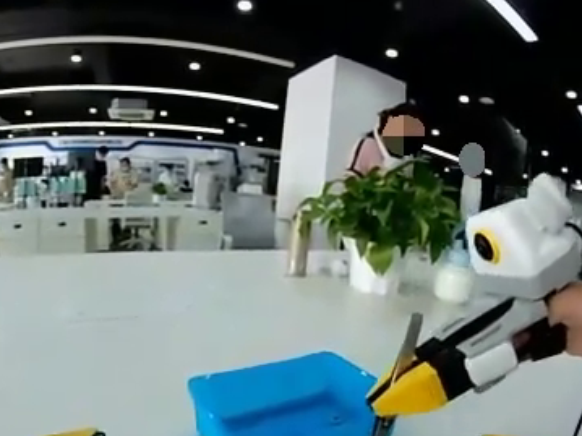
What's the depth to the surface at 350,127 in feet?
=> 10.3ft
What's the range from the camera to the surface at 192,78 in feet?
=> 13.8ft
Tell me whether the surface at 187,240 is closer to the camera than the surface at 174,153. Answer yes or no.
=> yes
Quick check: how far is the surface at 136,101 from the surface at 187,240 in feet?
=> 10.5ft
